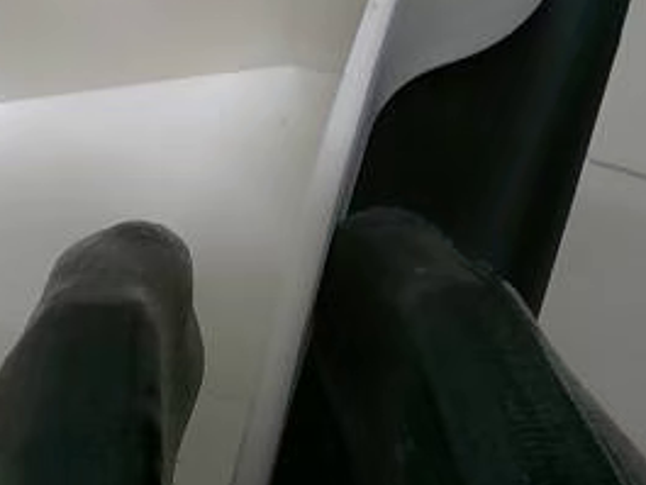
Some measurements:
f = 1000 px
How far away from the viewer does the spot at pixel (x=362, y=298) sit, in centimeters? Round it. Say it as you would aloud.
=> eight centimetres
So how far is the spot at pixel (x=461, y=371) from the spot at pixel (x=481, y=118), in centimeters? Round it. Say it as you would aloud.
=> eight centimetres
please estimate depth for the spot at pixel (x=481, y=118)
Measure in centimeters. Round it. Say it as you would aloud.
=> fifteen centimetres
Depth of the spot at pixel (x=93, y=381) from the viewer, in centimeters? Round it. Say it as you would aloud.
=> seven centimetres
